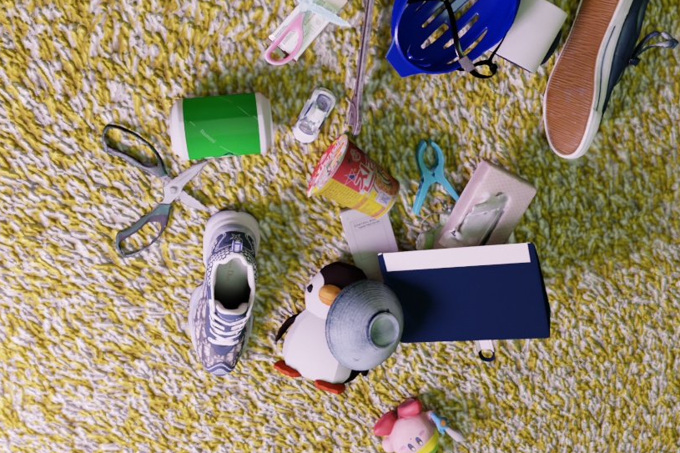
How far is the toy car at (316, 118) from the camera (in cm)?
113.9
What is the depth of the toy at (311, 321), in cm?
120.7
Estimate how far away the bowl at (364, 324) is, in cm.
112.9
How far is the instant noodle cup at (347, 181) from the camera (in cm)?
114.2
